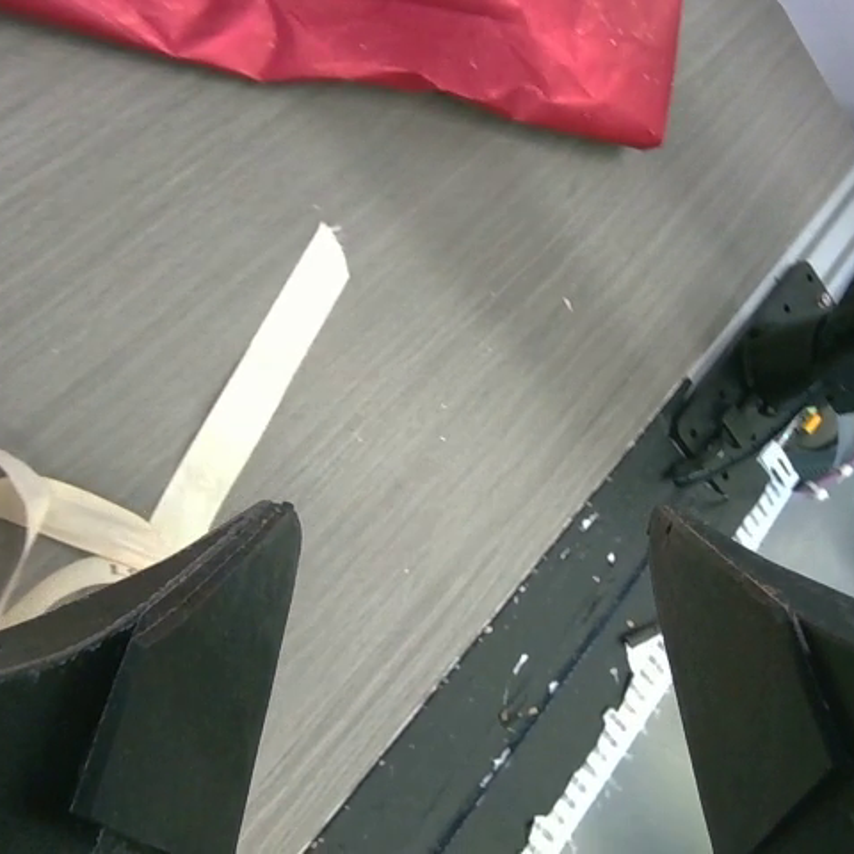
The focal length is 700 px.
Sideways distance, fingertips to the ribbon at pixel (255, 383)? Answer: Left by 111 millimetres
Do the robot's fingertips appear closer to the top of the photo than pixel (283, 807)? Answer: Yes
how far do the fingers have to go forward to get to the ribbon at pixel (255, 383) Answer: ~159 millimetres
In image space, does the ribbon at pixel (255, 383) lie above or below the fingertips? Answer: Above
